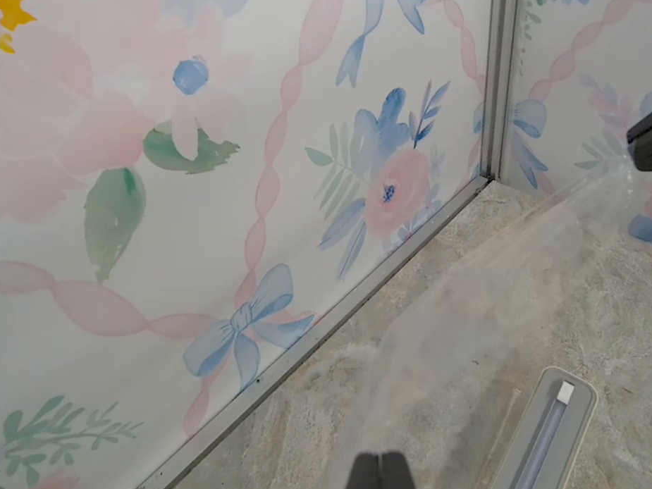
Please compare pixel (160, 308) and pixel (113, 32) and say which is nearer to the camera.
=> pixel (113, 32)
Give me the difference in range between pixel (158, 334) and pixel (397, 478), the first being farther.
=> approximately 38.9cm
Is the distance from the camera to pixel (355, 72) greater than the distance to pixel (366, 309)?
=> no
Quick check: how far is pixel (113, 32) from pixel (371, 230)?
=> approximately 40.1cm
